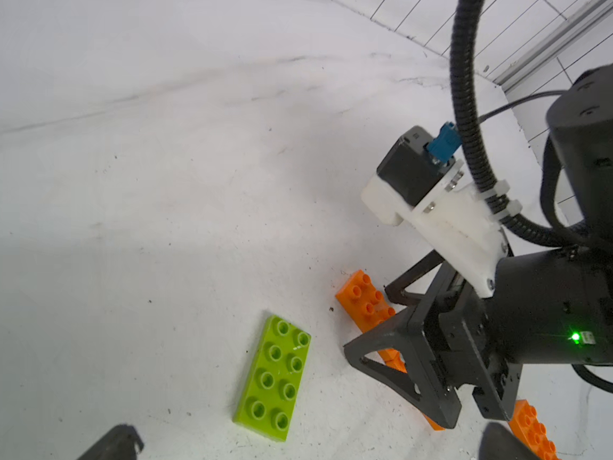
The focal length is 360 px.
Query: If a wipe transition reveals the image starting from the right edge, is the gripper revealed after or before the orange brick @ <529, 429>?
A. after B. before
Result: A. after
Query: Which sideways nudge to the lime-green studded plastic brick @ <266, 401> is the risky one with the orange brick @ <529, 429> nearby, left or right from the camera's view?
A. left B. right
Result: B. right
